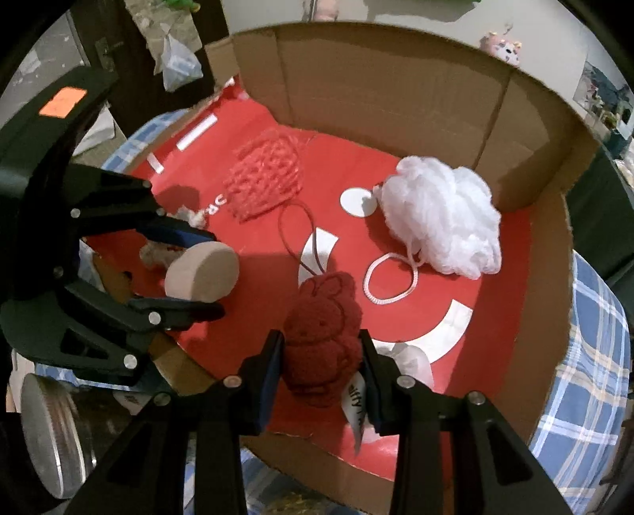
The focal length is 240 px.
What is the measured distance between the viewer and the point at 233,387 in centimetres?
7.4

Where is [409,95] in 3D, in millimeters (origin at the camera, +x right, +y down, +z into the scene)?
(77, -151, 152)

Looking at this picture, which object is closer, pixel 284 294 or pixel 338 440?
pixel 338 440

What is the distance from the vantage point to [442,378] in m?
0.135

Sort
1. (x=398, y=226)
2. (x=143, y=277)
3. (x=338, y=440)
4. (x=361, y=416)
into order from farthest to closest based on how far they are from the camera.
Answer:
(x=143, y=277), (x=398, y=226), (x=338, y=440), (x=361, y=416)

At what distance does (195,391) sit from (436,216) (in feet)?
0.548

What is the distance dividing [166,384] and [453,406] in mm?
189

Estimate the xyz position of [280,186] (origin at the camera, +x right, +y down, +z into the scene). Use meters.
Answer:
(-0.029, -0.069, 0.179)

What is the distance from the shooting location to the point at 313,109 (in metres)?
0.219

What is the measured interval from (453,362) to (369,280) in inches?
3.27

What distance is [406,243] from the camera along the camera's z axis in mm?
154

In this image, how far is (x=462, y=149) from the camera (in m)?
0.164

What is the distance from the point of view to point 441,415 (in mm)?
64

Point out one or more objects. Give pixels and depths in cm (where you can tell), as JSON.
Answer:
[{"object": "blue plaid cloth", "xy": [594, 337]}, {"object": "shallow cardboard box", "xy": [396, 99], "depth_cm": 16.2}, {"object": "silver ridged cylinder", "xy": [52, 432]}]

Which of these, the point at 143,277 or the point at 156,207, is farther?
the point at 143,277

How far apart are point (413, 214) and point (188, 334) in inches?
6.65

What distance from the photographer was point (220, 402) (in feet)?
0.216

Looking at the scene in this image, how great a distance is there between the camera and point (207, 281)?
0.137m
